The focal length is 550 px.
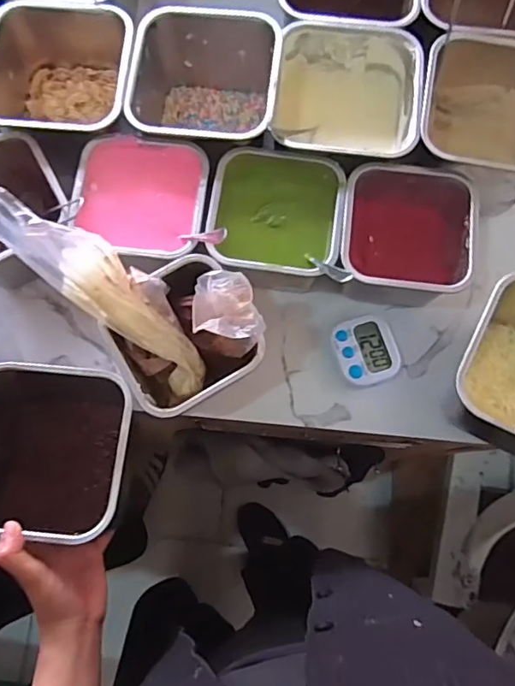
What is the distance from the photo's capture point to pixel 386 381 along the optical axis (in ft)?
1.784

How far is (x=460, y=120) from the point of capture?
2.018 feet

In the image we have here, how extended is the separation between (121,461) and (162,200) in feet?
0.781

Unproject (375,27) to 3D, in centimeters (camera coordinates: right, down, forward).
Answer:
(11.0, -29.9, 52.3)

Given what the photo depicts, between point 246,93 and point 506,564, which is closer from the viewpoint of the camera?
point 246,93

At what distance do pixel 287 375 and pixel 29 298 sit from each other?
0.926ft

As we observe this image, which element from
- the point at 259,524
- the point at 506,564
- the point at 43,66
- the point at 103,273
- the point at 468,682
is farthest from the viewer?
the point at 259,524

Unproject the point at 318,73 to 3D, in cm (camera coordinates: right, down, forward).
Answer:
(6.2, -28.1, 57.2)

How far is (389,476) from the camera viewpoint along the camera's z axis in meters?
1.340

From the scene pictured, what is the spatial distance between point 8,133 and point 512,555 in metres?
1.131

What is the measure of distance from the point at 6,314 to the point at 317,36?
418 millimetres

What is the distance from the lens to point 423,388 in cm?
54.8

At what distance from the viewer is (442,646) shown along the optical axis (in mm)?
274

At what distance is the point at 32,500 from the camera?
48.9 centimetres

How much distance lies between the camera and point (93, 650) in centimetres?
42.8

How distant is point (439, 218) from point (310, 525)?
0.972 m

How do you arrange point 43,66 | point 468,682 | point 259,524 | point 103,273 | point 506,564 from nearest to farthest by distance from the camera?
point 468,682, point 103,273, point 43,66, point 506,564, point 259,524

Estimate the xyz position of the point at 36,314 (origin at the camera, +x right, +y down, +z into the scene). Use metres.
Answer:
(-0.232, -0.031, 0.566)

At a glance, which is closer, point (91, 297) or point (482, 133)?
point (91, 297)

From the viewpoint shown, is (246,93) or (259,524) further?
(259,524)

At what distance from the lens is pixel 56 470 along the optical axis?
0.510 m

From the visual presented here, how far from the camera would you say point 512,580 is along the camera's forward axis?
3.625 feet

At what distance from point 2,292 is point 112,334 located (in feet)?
0.572
